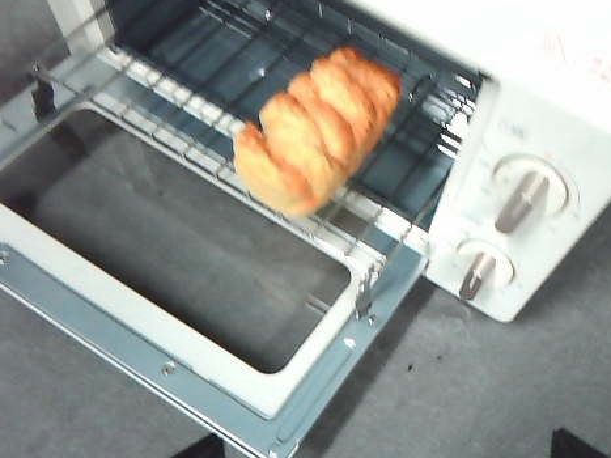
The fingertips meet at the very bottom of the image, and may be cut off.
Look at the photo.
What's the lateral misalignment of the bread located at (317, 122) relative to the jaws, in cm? 3.8 left
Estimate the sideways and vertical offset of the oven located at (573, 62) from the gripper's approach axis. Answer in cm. 7.4 right, 7.9 up
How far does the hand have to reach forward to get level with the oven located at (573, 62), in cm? 15.2
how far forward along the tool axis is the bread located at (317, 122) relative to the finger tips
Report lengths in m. 0.226
